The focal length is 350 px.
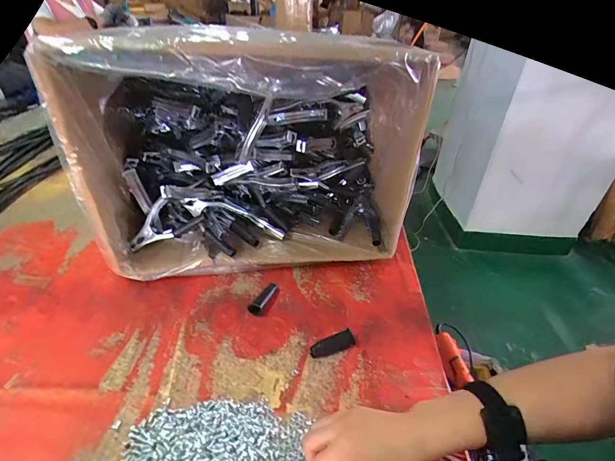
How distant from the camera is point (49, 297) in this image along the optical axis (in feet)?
1.811

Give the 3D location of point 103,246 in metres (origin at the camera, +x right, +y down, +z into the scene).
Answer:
(-0.310, 0.025, 0.526)

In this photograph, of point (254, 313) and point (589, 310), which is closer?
point (254, 313)

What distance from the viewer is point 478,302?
174.0 cm

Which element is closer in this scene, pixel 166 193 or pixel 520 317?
pixel 166 193

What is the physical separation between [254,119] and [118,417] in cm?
47.6

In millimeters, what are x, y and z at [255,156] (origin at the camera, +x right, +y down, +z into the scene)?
(-97, -138, 646)

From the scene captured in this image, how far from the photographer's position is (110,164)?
1.790 ft

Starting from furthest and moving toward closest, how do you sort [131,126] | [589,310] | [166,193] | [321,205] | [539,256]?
[539,256] > [589,310] > [321,205] > [131,126] > [166,193]

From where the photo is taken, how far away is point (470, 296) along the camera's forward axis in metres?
1.764

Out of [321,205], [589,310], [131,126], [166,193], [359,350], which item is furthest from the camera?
[589,310]

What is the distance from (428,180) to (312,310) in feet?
5.684

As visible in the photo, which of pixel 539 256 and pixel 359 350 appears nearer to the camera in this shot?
pixel 359 350

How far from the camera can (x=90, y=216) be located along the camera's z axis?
1.641 feet

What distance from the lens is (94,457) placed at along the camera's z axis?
0.372 m

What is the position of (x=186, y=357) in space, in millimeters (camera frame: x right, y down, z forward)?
(-165, 173, 472)

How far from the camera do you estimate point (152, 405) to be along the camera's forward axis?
1.364 ft

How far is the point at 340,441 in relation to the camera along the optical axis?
1.101 ft

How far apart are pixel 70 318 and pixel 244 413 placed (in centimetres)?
31.9

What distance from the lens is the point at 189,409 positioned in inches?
16.12

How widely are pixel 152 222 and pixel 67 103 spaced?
0.224 m

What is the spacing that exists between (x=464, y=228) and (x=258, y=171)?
54.05 inches

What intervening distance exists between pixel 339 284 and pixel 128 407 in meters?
0.345
